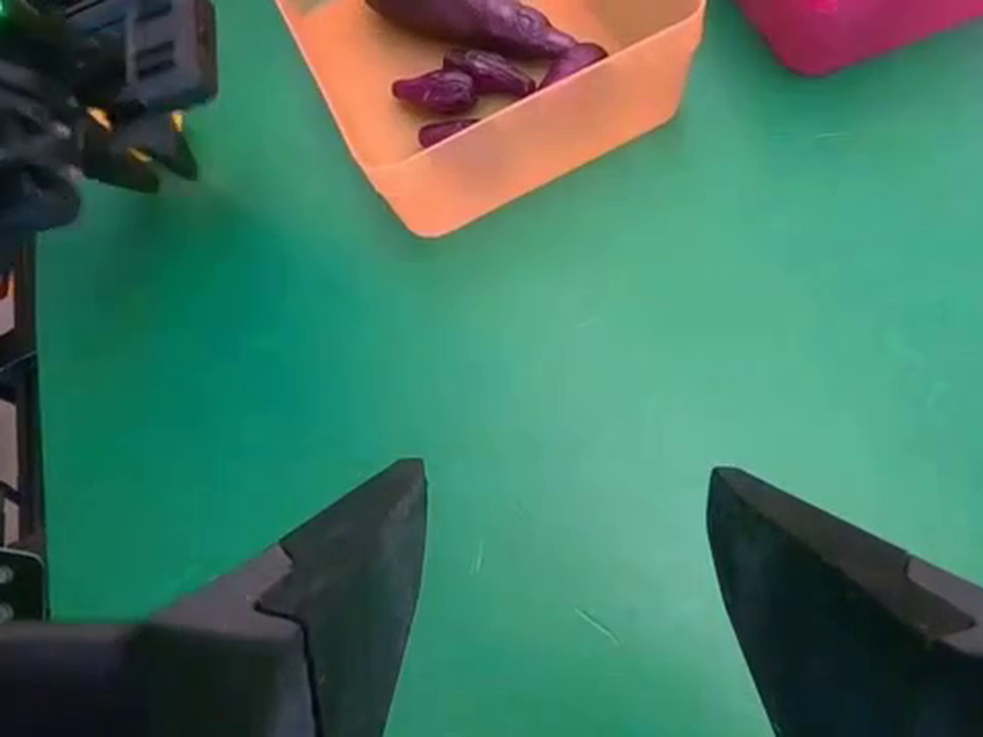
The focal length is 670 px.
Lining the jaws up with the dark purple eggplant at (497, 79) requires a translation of two centimetres left and eight centimetres up.
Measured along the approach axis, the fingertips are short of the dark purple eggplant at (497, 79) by thirty-three centimetres.
